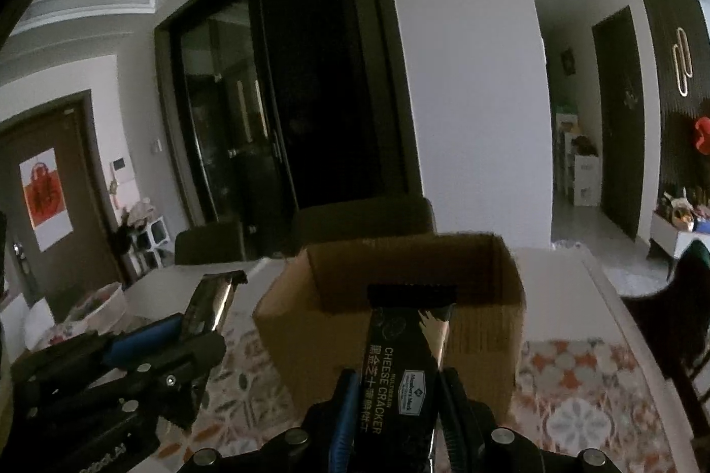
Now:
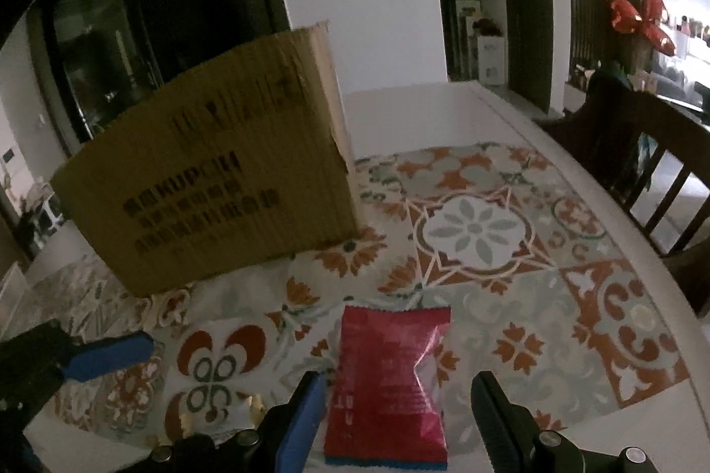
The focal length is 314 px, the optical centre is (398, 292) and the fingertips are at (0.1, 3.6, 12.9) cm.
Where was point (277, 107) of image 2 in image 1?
[488, 350]
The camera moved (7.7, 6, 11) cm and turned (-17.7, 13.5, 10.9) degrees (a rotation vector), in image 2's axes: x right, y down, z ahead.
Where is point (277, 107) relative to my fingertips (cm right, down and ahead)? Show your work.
In image 1: (488, 350)
Lens distortion: too large to triangulate
Depth by eye: about 13.5 cm
Right of the camera: about -6.4 cm
Down from the camera: about -9.7 cm
Offset = (right, down, depth) - fingertips = (-6.4, -9.7, 13.5) - (0.1, 3.6, 12.9) = (-6.5, -13.3, 0.6) cm
Would the fingertips close on that exact spot? no
